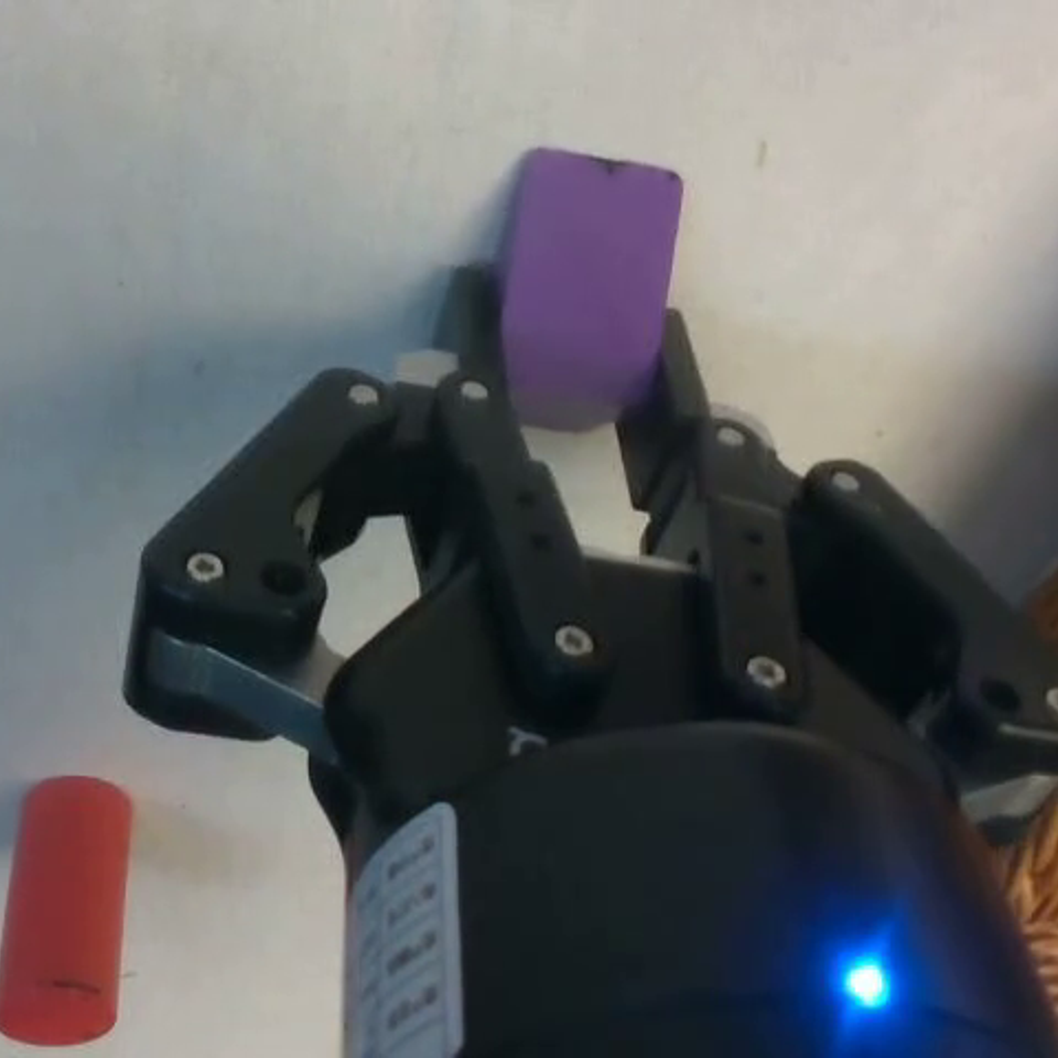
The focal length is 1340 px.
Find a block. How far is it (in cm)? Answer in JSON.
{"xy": [594, 289], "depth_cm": 23.9}
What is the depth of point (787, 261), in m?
0.252
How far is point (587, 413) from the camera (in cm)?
25.3
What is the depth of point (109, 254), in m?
0.244
